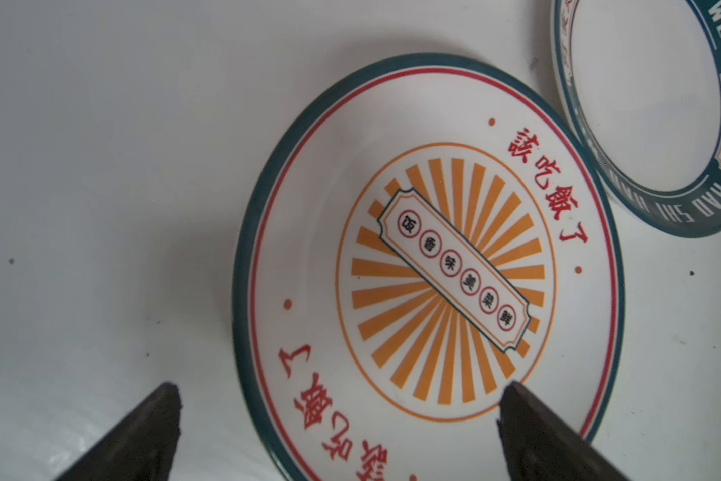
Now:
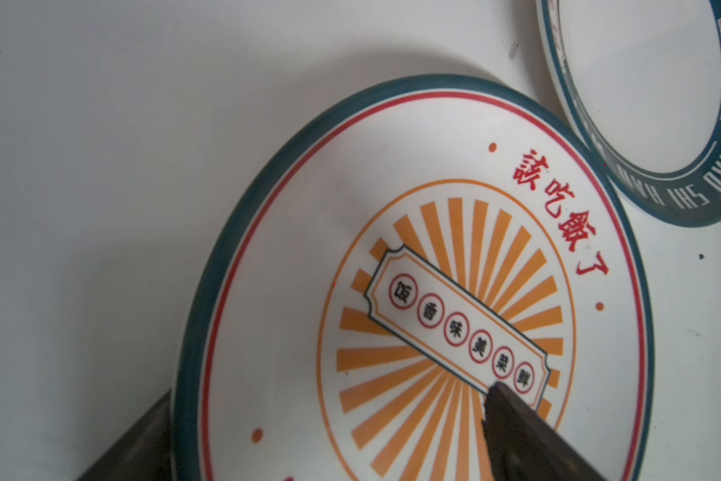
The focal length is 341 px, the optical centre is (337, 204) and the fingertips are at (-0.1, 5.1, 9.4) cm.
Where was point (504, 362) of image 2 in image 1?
[489, 300]
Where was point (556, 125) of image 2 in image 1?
[548, 111]
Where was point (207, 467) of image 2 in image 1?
[252, 310]
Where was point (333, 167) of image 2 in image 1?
[365, 114]
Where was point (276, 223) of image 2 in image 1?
[312, 152]
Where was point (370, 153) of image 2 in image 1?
[392, 109]
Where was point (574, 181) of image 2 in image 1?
[560, 159]
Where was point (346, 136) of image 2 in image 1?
[379, 93]
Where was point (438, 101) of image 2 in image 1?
[449, 76]
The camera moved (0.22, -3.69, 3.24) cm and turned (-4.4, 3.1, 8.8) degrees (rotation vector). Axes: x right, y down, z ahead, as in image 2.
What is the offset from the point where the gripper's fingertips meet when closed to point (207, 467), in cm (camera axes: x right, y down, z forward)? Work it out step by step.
Match in image 1: (252, 310)
Lens distortion: small
Without the rotation = (252, 310) rotated by (4.4, -3.1, -8.8) degrees = (250, 296)
Disparity in y = 296 − 467 = -171 px
Pixels from centre = 296 − 204 = 92 px
Depth = (focal length × move down − pixels from centre × move ahead) ÷ disparity = (341 × (-3.69) − 92 × 3.24) ÷ (-171) = (-1258.29 − 298.08) ÷ (-171) = -1556.37 ÷ (-171) = 9.1 cm
Right of the camera ≈ -3.5 cm
Down from the camera ≈ 6.6 cm
Offset = (right, down, depth) − fingertips = (-3.5, 6.6, 9.1) − (-0.1, 5.1, 9.4) = (-3.4, 1.5, -0.3) cm
Between the fingers? maybe
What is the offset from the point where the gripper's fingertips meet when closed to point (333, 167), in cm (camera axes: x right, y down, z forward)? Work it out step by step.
Match in image 1: (365, 114)
Lens distortion: small
Without the rotation = (365, 114) rotated by (4.4, -3.1, -8.8) degrees = (331, 84)
Disparity in y = 84 − 167 = -83 px
Pixels from centre = 84 − 204 = -120 px
Depth = (focal length × move down − pixels from centre × move ahead) ÷ disparity = (341 × (-3.69) − (-120) × 3.24) ÷ (-83) = (-1258.29 − (-388.8)) ÷ (-83) = -869.49 ÷ (-83) = 10.5 cm
Right of the camera = (x − centre x) × depth ÷ focal length = (333 − 337) × 10.5 ÷ 341 = -0.1 cm
Down from the camera = (y − centre y) × depth ÷ focal length = (167 − 204) × 10.5 ÷ 341 = -1.1 cm
Offset = (right, down, depth) − fingertips = (-0.1, -1.1, 10.5) − (-0.1, 5.1, 9.4) = (0.0, -6.2, 1.1) cm
Between the fingers? no
